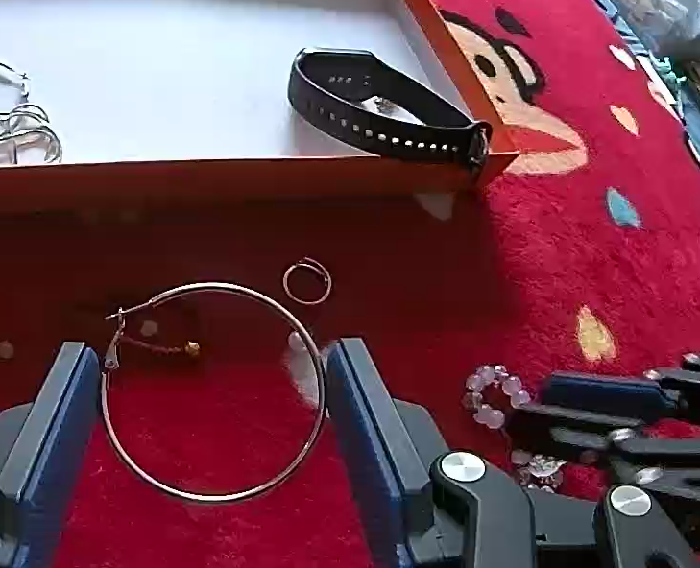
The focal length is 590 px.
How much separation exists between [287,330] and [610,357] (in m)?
0.172

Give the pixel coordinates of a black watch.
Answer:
(380,109)

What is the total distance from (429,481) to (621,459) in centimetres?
11.4

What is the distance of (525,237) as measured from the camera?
0.956ft

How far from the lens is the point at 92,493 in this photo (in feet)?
0.523

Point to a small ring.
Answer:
[307, 279]

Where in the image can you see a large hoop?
(213, 393)

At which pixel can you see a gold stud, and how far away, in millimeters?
(191, 350), 192 millimeters

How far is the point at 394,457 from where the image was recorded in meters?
0.089

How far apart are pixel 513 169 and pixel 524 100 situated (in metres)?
0.072

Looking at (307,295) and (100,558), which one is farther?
(307,295)

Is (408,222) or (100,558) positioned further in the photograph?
(408,222)

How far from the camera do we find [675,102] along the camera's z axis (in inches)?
49.51

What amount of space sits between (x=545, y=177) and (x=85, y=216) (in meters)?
0.248

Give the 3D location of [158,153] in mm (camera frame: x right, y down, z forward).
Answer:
(-75, -52, 221)

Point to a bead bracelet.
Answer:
(496, 393)

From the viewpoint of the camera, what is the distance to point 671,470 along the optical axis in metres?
0.151

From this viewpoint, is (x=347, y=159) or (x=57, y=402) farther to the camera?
(x=347, y=159)

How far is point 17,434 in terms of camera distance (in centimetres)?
8.3

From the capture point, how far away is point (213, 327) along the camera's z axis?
20.1 centimetres

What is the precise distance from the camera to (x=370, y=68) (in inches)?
10.58

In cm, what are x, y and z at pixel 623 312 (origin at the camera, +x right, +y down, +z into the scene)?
(15.2, 2.0, 30.2)
